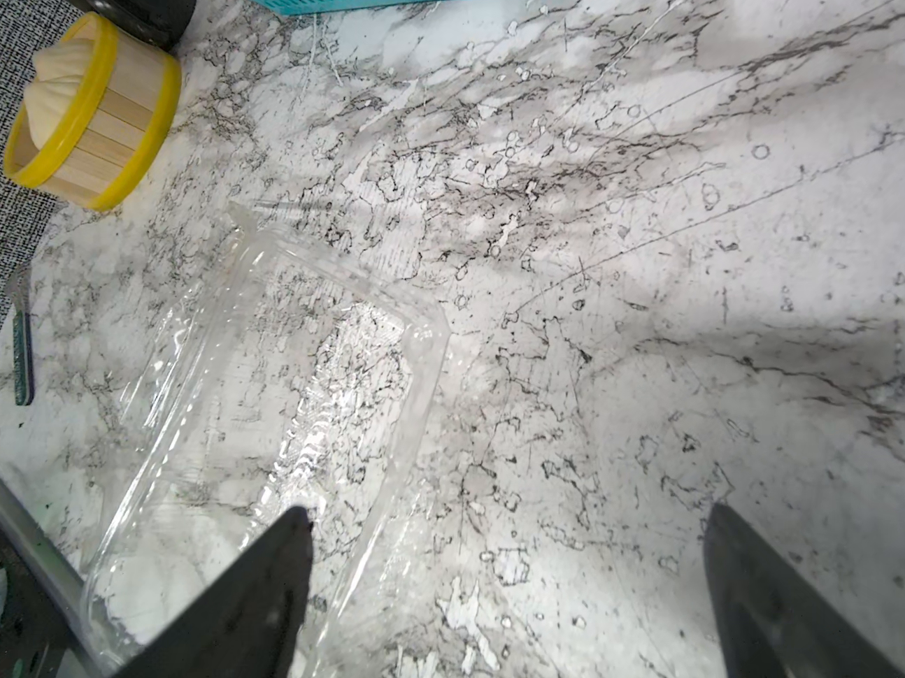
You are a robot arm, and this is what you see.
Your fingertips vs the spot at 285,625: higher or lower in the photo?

In the photo, the fingertips appear higher than the spot at 285,625.

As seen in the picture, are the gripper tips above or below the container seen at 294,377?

In the picture, the gripper tips are below the container seen at 294,377.

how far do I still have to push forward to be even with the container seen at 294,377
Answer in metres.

That'd be 0.144 metres.

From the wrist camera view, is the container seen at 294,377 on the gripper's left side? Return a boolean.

True

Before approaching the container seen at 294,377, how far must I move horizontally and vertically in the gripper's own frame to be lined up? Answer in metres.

It's 0.119 metres left and 0.078 metres down.

